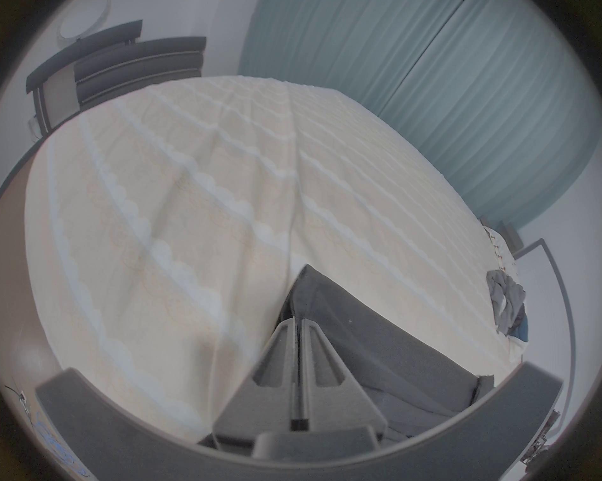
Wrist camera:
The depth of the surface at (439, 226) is 33 centimetres.
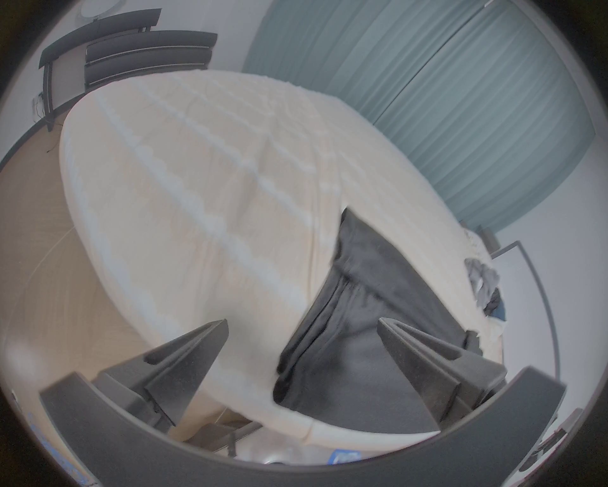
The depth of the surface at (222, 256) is 11 centimetres.
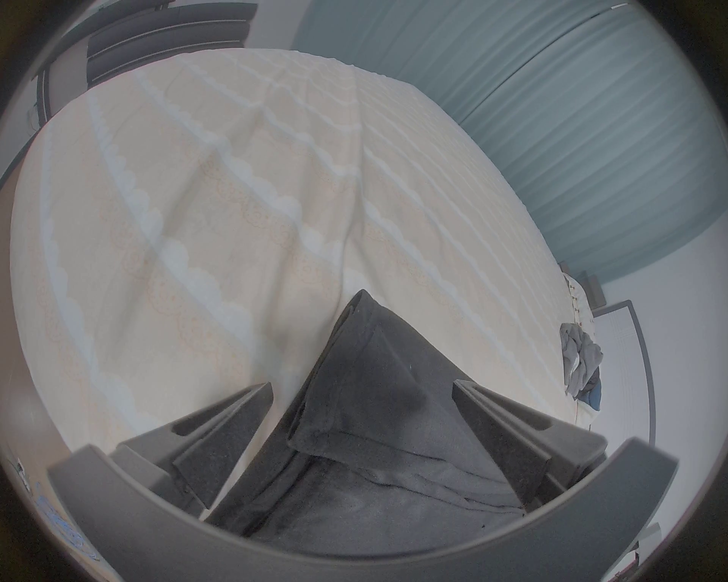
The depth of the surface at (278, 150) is 14 centimetres.
